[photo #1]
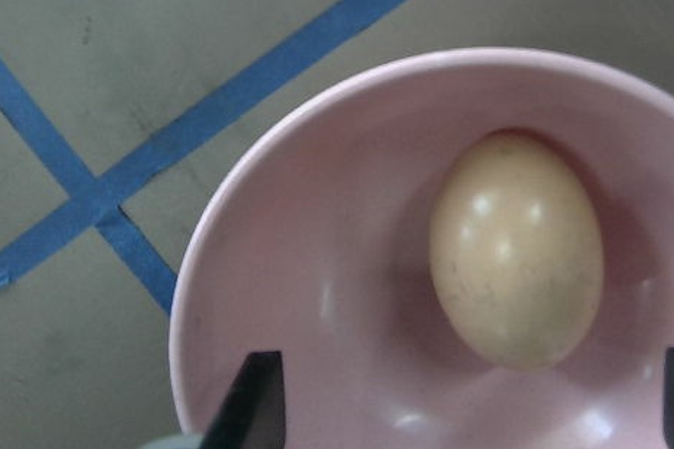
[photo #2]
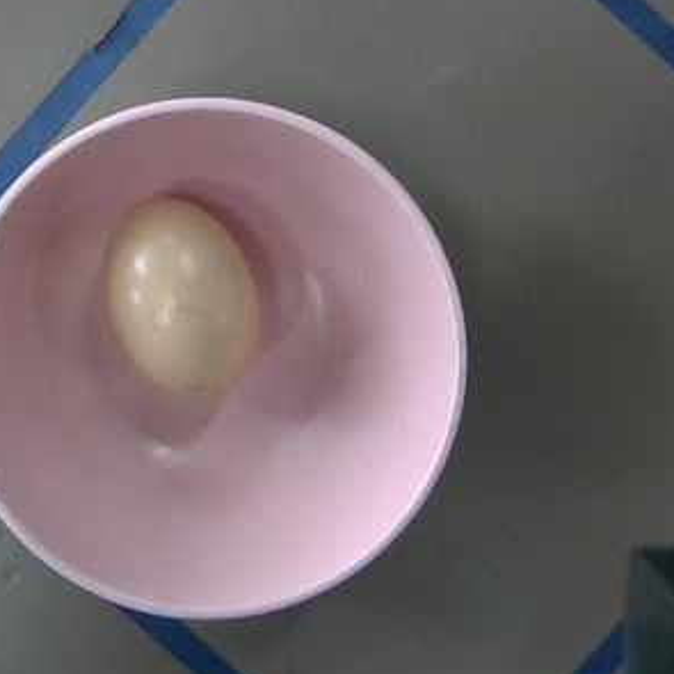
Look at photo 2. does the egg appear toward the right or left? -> Left.
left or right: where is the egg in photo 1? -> Right.
